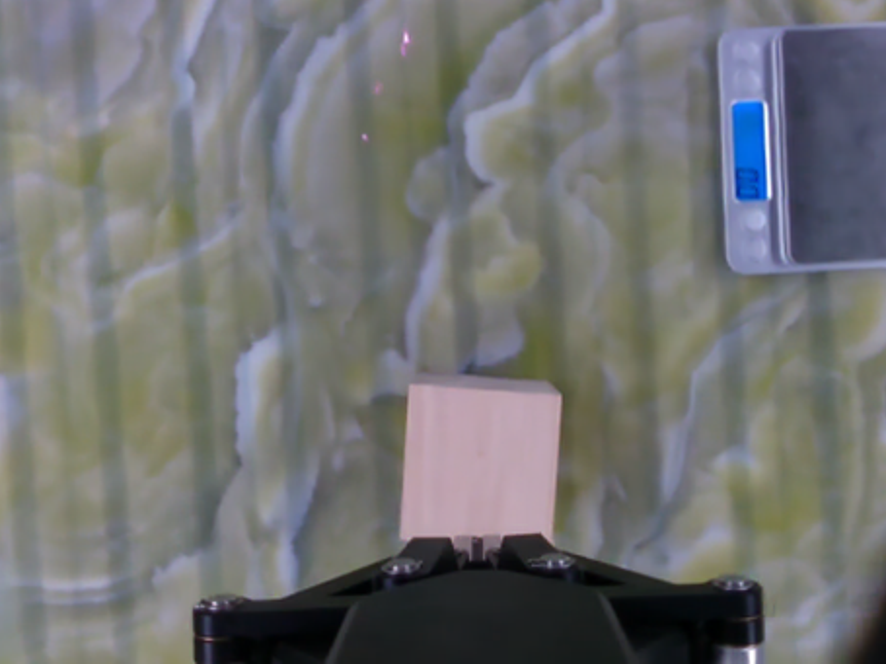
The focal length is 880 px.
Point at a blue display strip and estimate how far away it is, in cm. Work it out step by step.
Pixel: (748, 150)
Edges: (749, 102), (749, 199)
Span in the image = 199 - 102 = 97 px
Real span: about 4.2 cm
Depth = focal length * real span / span in the image = 880 * 4.2 / 97 = 38.1 cm
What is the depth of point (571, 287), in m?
0.396
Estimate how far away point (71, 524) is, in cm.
39.4
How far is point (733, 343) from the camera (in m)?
0.398
